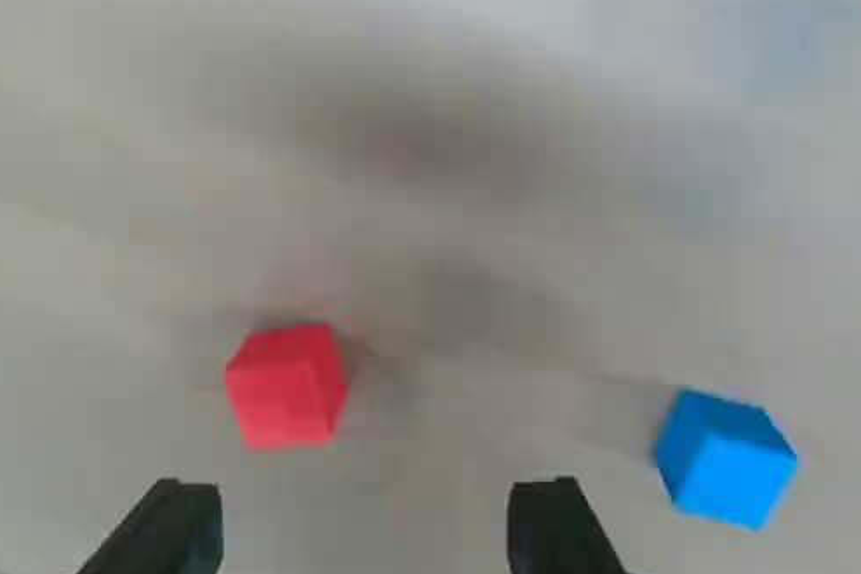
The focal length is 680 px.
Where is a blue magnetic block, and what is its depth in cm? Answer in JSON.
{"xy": [726, 460], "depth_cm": 24.7}
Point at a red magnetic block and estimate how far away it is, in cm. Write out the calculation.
Pixel: (287, 381)
Endpoints: (227, 395), (346, 379)
Span in the image = sqrt((346 - 227)**2 + (395 - 379)**2) = 120 px
True span ~ 4.8 cm
Depth = focal length * true span / span in the image = 680 * 4.8 / 120 = 27.2 cm
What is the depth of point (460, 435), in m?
0.290
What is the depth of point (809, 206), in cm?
24.1
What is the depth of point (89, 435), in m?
0.307
